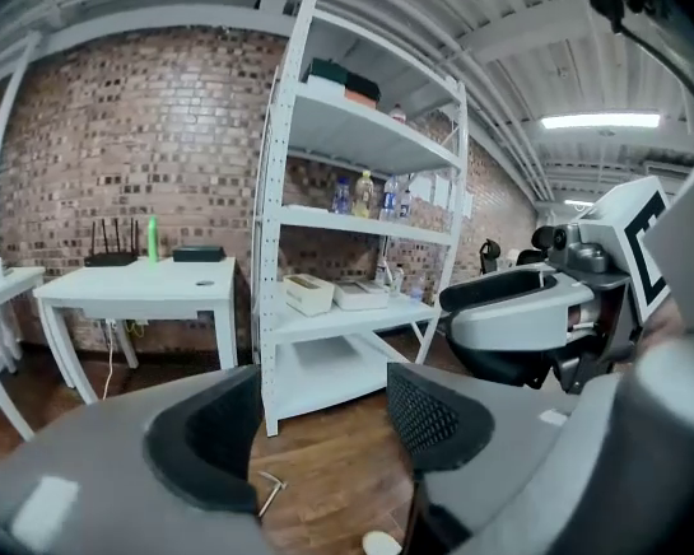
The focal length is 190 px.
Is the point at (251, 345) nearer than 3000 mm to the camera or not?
yes

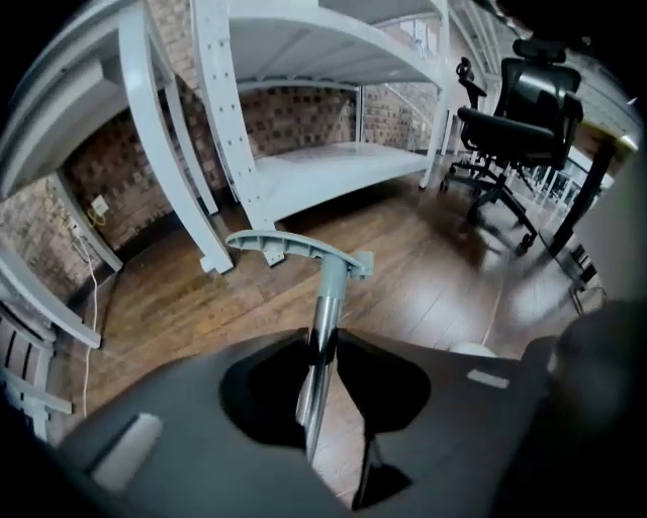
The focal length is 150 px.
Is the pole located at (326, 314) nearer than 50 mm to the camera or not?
no

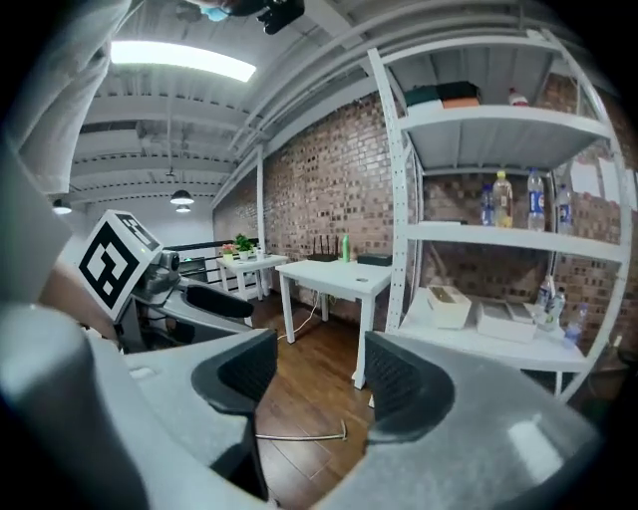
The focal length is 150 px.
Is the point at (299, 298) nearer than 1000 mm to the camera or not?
no

